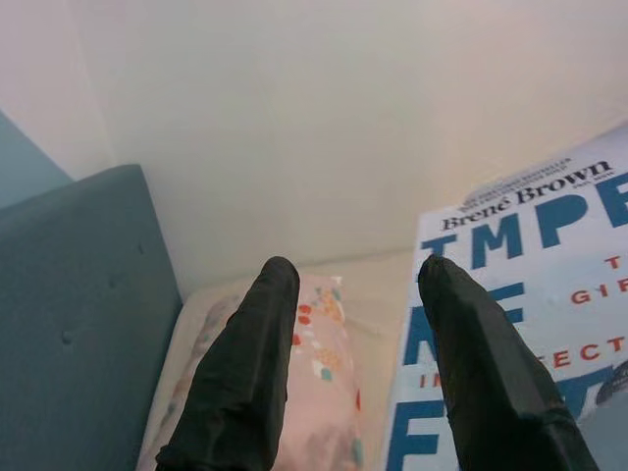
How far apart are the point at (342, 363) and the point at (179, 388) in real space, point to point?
approx. 299 mm
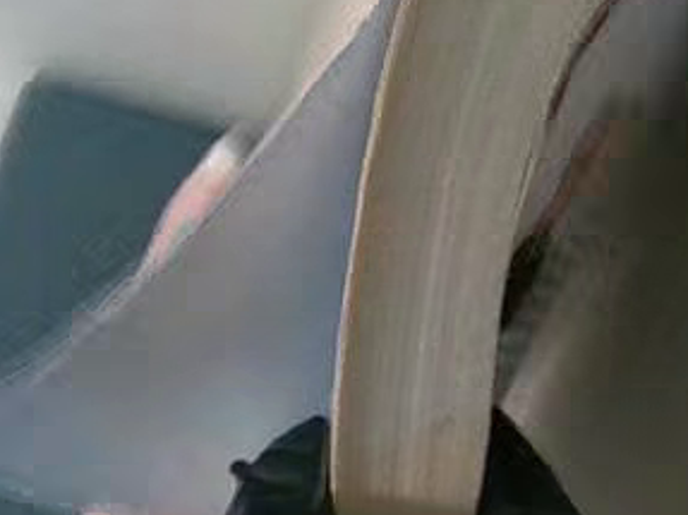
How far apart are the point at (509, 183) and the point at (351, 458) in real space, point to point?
approx. 24 mm
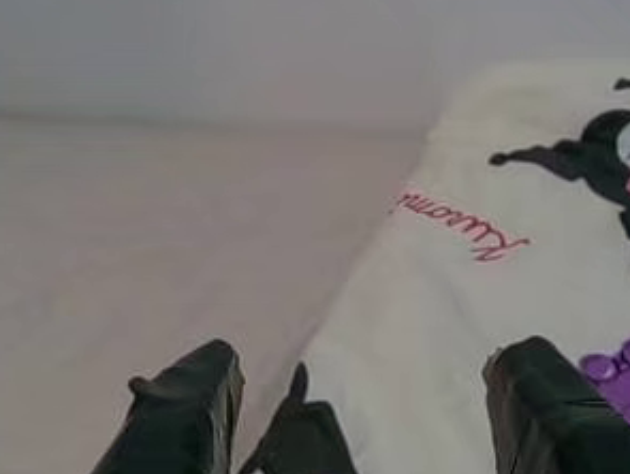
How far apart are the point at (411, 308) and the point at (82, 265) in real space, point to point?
approx. 385 mm
